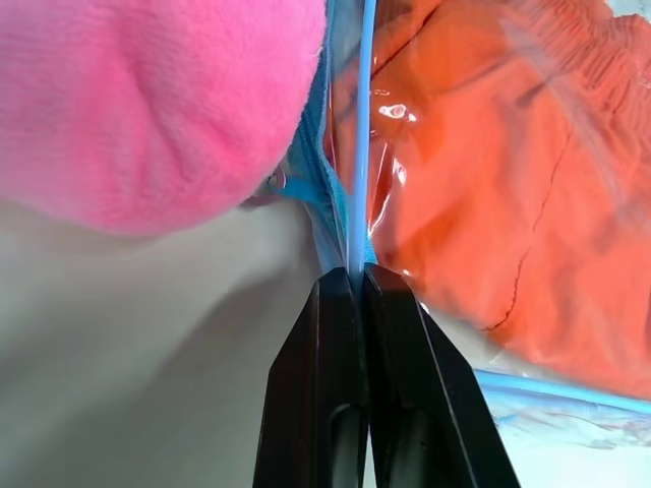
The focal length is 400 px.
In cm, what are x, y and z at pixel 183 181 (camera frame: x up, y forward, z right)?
(1.1, 7.1, -2.4)

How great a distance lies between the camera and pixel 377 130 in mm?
113

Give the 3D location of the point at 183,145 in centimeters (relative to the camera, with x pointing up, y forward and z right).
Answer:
(1.6, 6.7, -2.3)

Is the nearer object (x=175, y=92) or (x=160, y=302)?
(x=175, y=92)

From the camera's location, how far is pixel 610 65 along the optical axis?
0.647ft

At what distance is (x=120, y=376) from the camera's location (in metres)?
0.089

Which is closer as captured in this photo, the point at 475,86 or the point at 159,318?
the point at 159,318

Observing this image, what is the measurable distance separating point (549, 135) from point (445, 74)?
0.169 feet

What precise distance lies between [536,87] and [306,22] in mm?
128

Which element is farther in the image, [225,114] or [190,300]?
[190,300]

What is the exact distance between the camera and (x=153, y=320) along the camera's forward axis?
95 millimetres

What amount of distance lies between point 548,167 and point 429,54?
6.0 centimetres

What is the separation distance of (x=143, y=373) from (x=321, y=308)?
4.8cm

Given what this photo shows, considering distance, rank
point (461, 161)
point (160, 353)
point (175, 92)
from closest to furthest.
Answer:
point (175, 92), point (160, 353), point (461, 161)

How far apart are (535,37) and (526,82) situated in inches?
1.44

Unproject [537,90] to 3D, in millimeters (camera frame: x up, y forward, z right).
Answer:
(61, 159, 86)

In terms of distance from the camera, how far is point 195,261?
4.07 inches

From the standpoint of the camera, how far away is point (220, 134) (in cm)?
6.6

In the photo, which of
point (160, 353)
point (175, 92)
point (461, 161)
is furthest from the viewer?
point (461, 161)

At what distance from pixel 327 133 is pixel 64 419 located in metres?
0.088

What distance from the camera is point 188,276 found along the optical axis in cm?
10.2

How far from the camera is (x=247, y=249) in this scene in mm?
110

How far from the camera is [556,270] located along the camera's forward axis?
0.449 feet
